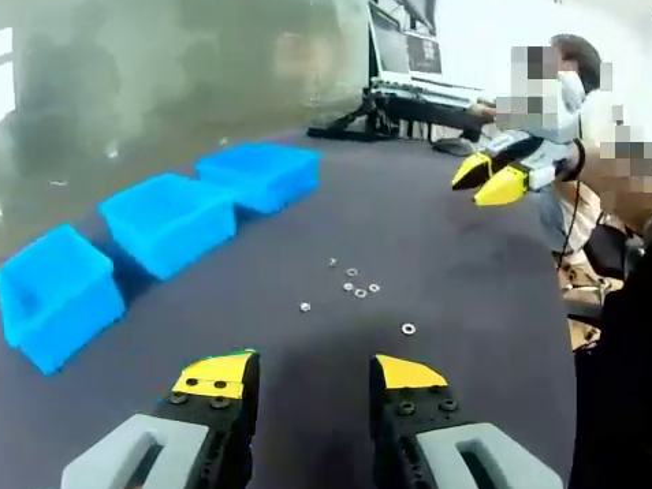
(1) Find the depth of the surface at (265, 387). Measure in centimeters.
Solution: Roughly 16.5 cm
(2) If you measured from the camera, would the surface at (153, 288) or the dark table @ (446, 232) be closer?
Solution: The surface at (153, 288)
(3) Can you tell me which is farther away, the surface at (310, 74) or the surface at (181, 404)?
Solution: The surface at (310, 74)
